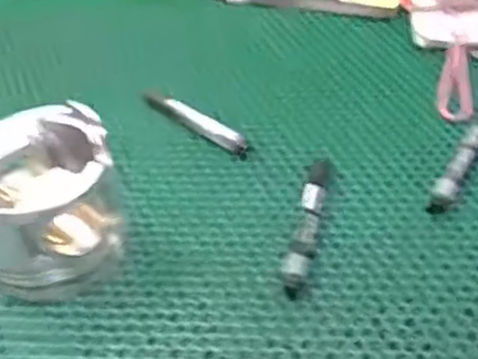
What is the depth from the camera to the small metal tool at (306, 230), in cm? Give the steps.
Edges: (326, 160), (288, 298)
Physical span across the view ≈ 11.5 cm
Span in pixels = √((326 - 288)² + (298 - 160)²) = 143 px
Focal length ≈ 730 px
Distance = focal length × physical span / span in pixels = 730 × 11.5 / 143 = 58.7 cm
